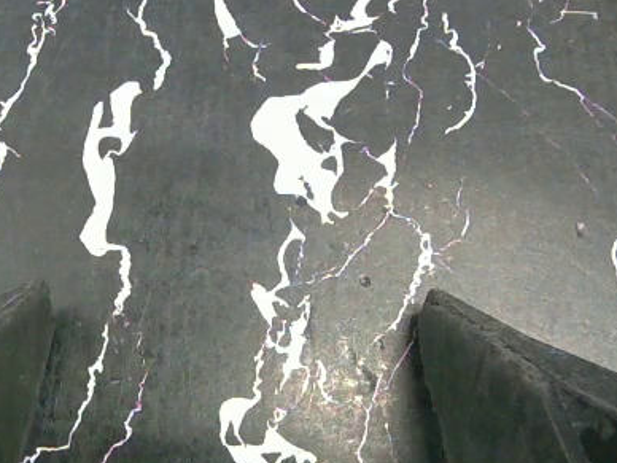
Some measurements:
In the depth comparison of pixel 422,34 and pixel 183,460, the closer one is pixel 183,460.
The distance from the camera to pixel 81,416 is 14 centimetres.
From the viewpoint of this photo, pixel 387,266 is 16 centimetres away.
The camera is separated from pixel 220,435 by 14 centimetres.
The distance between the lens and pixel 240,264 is 16 centimetres.
